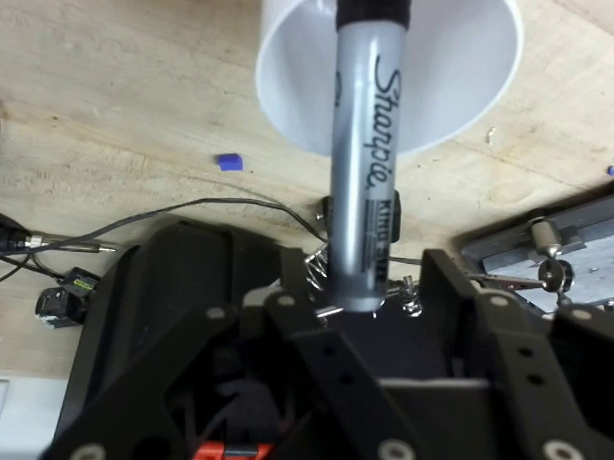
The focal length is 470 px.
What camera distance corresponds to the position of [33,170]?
0.315 m

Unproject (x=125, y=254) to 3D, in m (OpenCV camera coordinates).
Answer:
(-0.156, 0.021, 0.394)

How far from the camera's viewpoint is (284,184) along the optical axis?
1.114 ft

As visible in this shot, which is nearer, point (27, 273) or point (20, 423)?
point (27, 273)

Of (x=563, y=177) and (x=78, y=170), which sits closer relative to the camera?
(x=78, y=170)

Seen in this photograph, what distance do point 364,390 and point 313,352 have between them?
0.015 meters

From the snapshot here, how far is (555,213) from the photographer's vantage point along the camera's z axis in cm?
36.8

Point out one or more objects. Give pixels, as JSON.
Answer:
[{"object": "marker", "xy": [368, 147]}]

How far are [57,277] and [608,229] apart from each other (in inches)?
19.58

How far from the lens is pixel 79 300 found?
19.73 inches

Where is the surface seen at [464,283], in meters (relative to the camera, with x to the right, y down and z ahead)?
(0.047, 0.016, 0.144)

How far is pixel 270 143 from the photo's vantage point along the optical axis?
300mm

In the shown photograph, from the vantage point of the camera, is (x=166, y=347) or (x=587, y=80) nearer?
(x=166, y=347)

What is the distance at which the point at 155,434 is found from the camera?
81 mm

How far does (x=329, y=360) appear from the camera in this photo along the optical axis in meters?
0.094

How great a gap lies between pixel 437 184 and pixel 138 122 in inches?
8.21

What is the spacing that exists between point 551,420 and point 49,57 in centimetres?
26.0

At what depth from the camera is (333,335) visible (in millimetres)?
103
